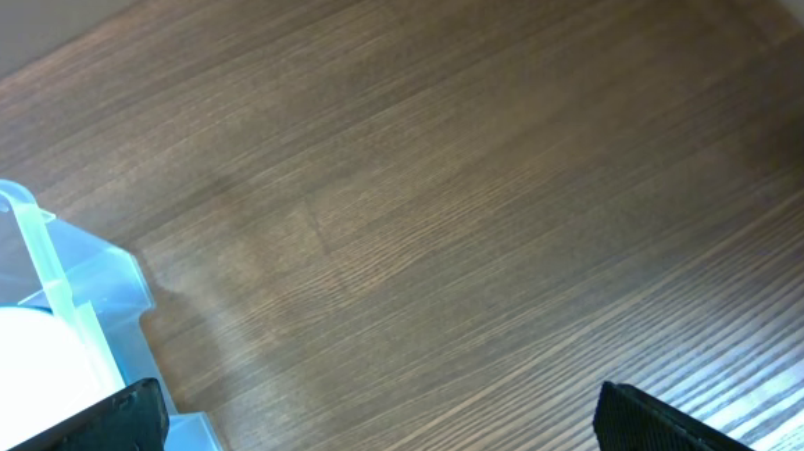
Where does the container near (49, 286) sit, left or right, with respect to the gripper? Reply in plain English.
Left, as far as I can tell.
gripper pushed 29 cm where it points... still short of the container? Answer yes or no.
No
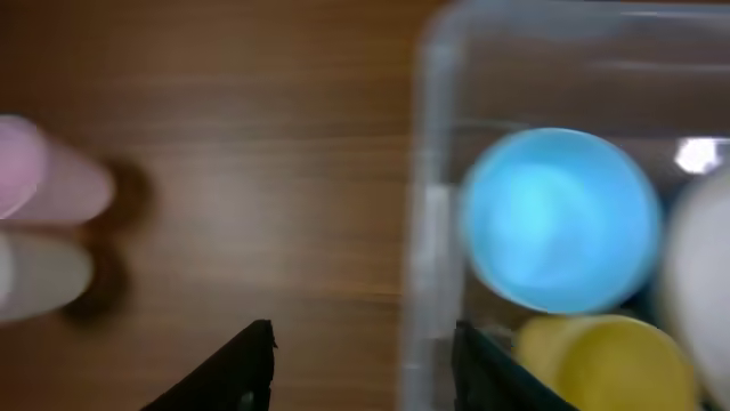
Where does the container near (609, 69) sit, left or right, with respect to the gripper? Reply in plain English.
Right, as far as I can tell.
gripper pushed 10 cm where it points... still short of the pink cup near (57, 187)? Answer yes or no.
Yes
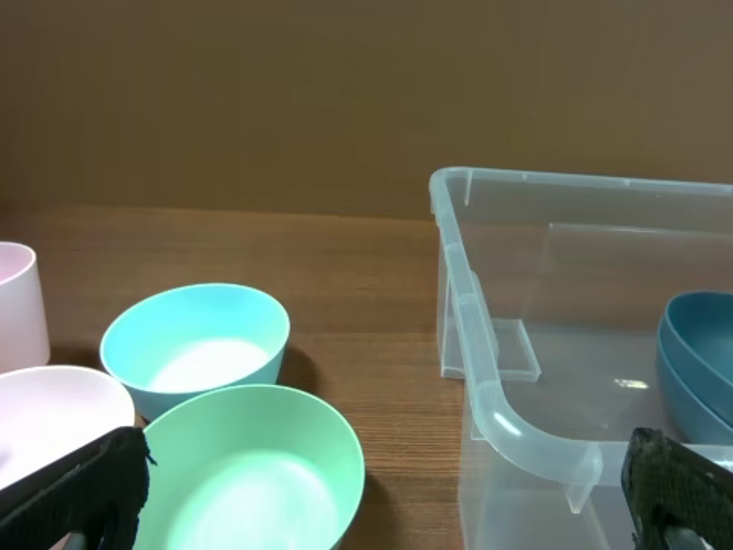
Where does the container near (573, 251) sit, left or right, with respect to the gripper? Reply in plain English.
Right, as far as I can tell.
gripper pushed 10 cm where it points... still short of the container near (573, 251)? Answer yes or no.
Yes
